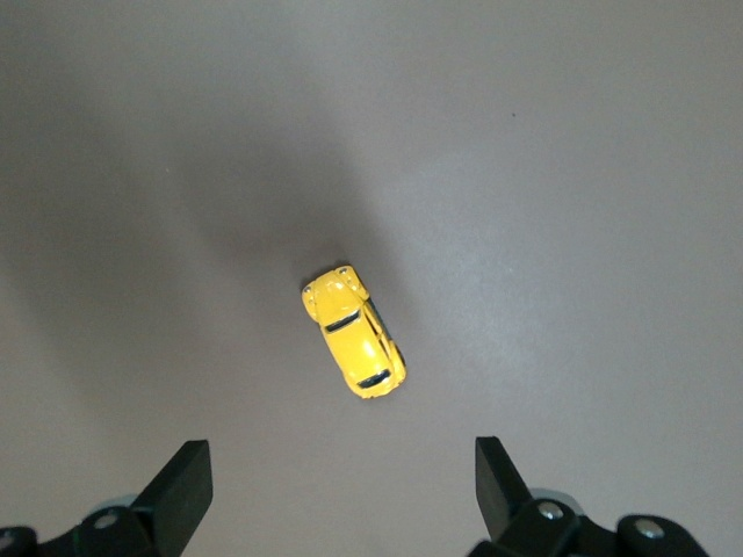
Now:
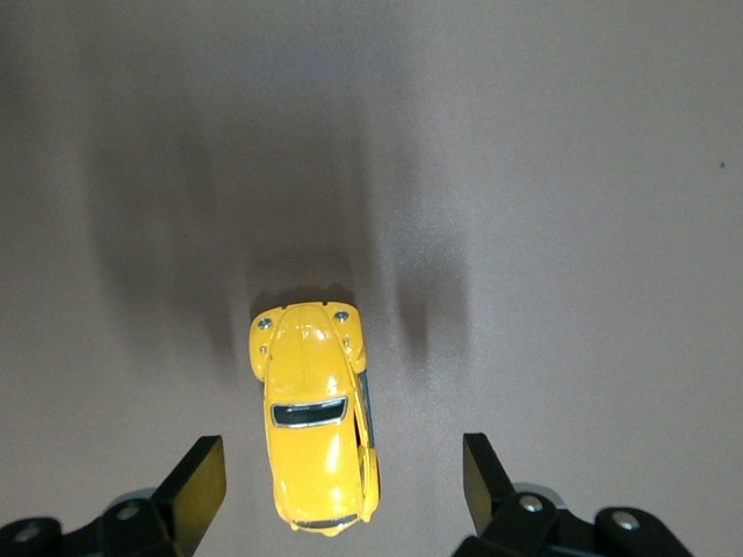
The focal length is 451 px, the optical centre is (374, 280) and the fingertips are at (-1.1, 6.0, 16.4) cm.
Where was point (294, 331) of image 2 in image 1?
[324, 287]
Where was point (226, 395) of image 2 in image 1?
[300, 331]
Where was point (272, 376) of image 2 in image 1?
[319, 312]
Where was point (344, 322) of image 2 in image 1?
[345, 273]
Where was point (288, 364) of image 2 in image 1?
[325, 304]
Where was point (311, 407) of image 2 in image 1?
[343, 319]
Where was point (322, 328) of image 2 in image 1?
[337, 281]
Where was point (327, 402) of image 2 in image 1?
[350, 314]
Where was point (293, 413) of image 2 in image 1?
[335, 325]
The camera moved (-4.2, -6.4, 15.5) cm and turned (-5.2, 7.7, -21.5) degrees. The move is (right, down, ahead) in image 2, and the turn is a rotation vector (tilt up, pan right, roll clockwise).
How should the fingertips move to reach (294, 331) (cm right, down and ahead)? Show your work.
Match in image 1: (324, 287)
Lens distortion: small
Corrected for the turn = (324, 287) rotated by (5.2, -7.7, 21.5) degrees = (271, 216)
Disparity in y = 216 - 331 = -115 px
Pixels from centre = 216 - 280 = -64 px
Depth = (focal length * move down - pixels from centre * move ahead) / disparity = (451 * (-6.4) - (-64) * 15.5) / (-115) = (-2886.4 - (-992)) / (-115) = -1894.4 / (-115) = 16.5 cm
Right of the camera = (x - centre x) * depth / focal length = (294 - 374) * 16.5 / 451 = -2.9 cm
Down from the camera = (y - centre y) * depth / focal length = (331 - 280) * 16.5 / 451 = 1.9 cm
From the fingertips = (right, down, depth) - fingertips = (-2.9, 1.9, 16.5) - (-1.1, 6.0, 16.4) = (-1.8, -4.1, 0.1) cm
If I closed now, would that point be between the fingertips? no
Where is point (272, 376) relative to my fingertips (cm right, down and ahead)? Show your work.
Match in image 1: (319, 312)
Lens distortion: small
Corrected for the turn = (319, 312) rotated by (5.2, -7.7, 21.5) degrees = (257, 238)
Disparity in y = 238 - 376 = -138 px
Pixels from centre = 238 - 280 = -42 px
Depth = (focal length * move down - pixels from centre * move ahead) / disparity = (451 * (-6.4) - (-42) * 15.5) / (-138) = (-2886.4 - (-651)) / (-138) = -2235.4 / (-138) = 16.2 cm
Right of the camera = (x - centre x) * depth / focal length = (272 - 374) * 16.2 / 451 = -3.7 cm
Down from the camera = (y - centre y) * depth / focal length = (376 - 280) * 16.2 / 451 = 3.4 cm
From the fingertips = (right, down, depth) - fingertips = (-3.7, 3.4, 16.2) - (-1.1, 6.0, 16.4) = (-2.6, -2.6, -0.2) cm
If I closed now, would that point be between the fingertips? no
